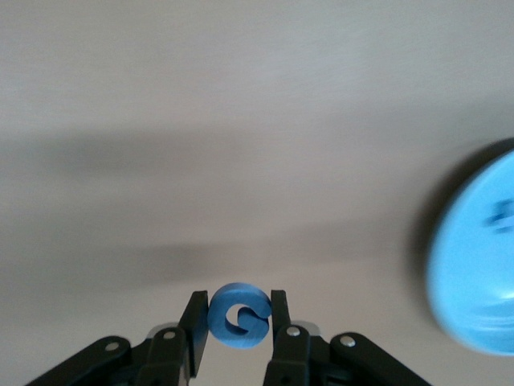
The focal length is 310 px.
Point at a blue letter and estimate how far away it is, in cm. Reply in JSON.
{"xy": [238, 315], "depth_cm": 15.1}
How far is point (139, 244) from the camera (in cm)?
23.8
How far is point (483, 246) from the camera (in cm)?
26.8
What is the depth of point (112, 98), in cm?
20.9
